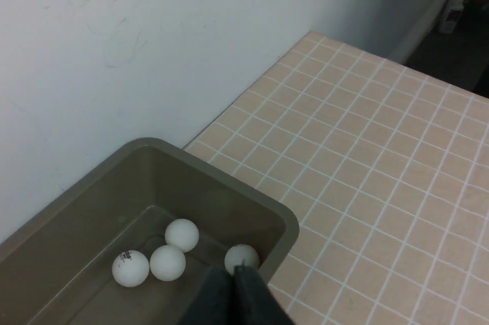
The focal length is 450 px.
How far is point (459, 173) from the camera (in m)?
0.654
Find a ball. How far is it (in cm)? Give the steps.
Location: (130, 265)
Edges: (117, 282), (144, 255)
Size in the image = √((144 − 117)² + (282 − 255)²) = 38 px
Real size ≈ 4.0 cm
Depth = focal length × real size ÷ size in the image = 450 × 4.0 ÷ 38 = 47.4 cm
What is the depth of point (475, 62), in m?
2.123
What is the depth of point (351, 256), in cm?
55.1
